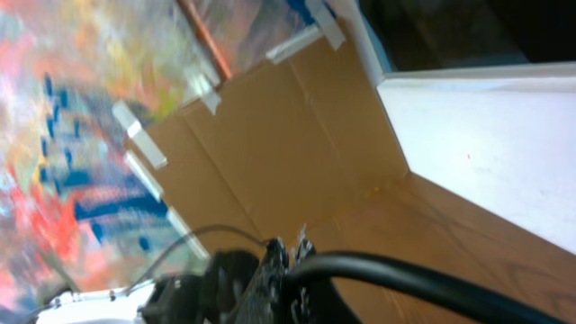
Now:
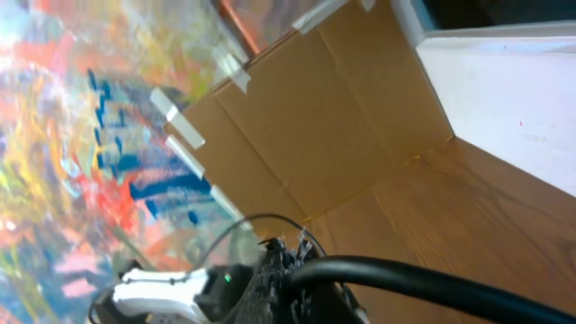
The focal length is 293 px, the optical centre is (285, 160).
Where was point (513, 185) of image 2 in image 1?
[463, 215]
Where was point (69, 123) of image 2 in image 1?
[12, 129]
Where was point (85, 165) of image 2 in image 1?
[23, 178]
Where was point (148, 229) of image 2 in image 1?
[88, 255]
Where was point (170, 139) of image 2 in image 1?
[129, 155]
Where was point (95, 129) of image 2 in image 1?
[43, 138]
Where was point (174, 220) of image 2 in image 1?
[121, 246]
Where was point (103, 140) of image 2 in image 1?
[50, 152]
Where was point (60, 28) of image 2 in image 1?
[20, 28]
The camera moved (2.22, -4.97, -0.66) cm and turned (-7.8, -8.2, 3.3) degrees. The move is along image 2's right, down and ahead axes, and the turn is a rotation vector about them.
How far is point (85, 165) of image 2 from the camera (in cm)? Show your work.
In image 1: (23, 178)
Lens distortion: small
Without the rotation = (23, 178) rotated by (7.8, 8.2, -3.3) degrees = (91, 151)
Disparity in y = 151 - 165 = -14 px
Pixels from centre = 151 - 160 = -9 px
Depth = (focal length × move down - pixels from centre × move ahead) / disparity = (293 × (-4.97) - (-9) × (-0.66)) / (-14) = (-1456.21 - 5.94) / (-14) = -1462.15 / (-14) = 104.4 cm
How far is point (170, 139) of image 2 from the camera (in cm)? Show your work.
In image 1: (129, 155)
Lens distortion: small
Without the rotation = (129, 155) rotated by (7.8, 8.2, -3.3) degrees = (177, 124)
Disparity in y = 124 - 139 = -15 px
Pixels from centre = 124 - 160 = -36 px
Depth = (focal length × move down - pixels from centre × move ahead) / disparity = (293 × (-4.97) - (-36) × (-0.66)) / (-15) = (-1456.21 - 23.76) / (-15) = -1479.97 / (-15) = 98.7 cm
